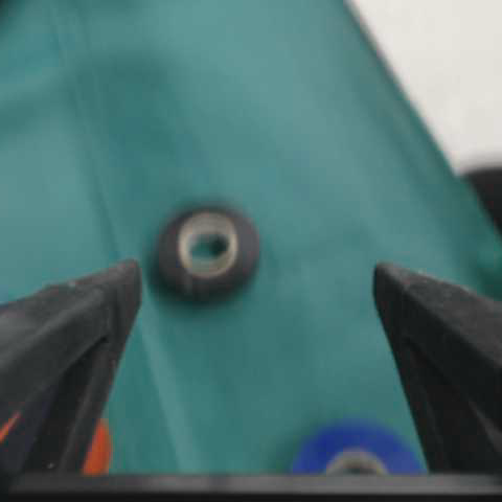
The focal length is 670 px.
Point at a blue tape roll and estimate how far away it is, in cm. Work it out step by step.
Position in the image: (371, 438)
Edge pixels: (302, 448), (408, 448)
Size in the image = 408 - 302 = 106 px
Actual size ≈ 5.9 cm
Distance = focal length * actual size / size in the image = 670 * 5.9 / 106 = 37.3 cm
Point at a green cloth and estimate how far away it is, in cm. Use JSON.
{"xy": [88, 117], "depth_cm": 50.6}
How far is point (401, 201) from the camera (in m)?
0.46
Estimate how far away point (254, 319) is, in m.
0.43
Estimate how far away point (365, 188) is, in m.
0.47
